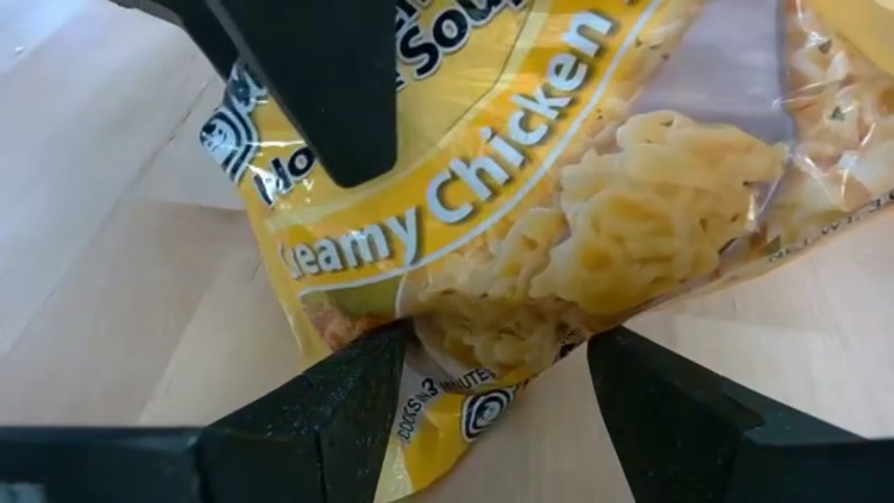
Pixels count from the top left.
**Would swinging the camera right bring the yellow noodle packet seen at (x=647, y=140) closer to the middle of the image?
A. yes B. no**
A.

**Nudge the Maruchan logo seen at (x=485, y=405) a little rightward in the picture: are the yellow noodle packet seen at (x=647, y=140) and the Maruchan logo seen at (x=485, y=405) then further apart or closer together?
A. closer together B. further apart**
A.

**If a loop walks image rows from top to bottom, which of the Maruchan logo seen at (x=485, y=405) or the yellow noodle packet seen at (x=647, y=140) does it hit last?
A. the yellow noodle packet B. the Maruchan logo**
B.

